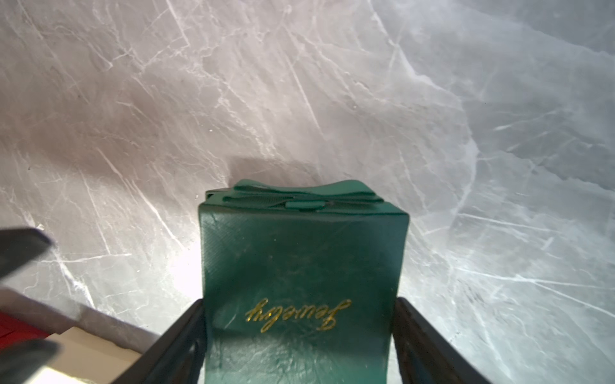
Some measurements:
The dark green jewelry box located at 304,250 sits 9 cm from the camera.
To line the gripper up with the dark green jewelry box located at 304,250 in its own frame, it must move 3 cm up.
